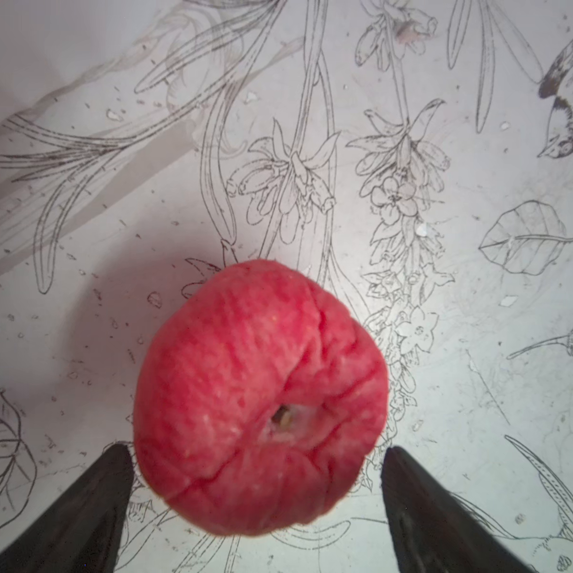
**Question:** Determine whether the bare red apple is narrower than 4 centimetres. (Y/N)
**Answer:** N

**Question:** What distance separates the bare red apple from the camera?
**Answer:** 7.5 centimetres

